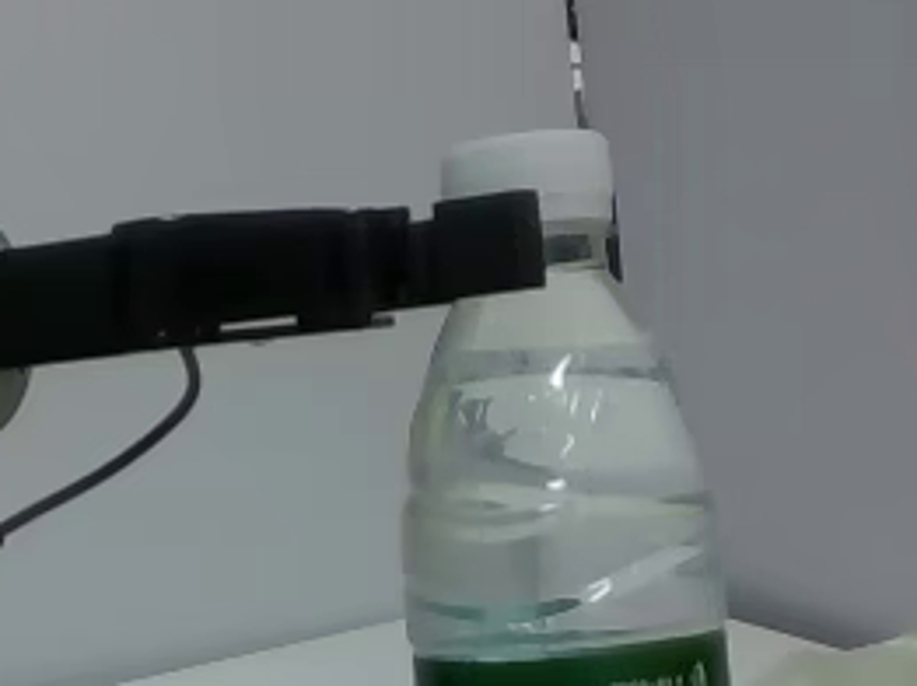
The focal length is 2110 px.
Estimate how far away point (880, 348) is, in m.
0.80
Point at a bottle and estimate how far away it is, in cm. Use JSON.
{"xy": [568, 610], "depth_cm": 38.0}
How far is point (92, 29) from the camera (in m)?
0.90
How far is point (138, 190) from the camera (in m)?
0.92
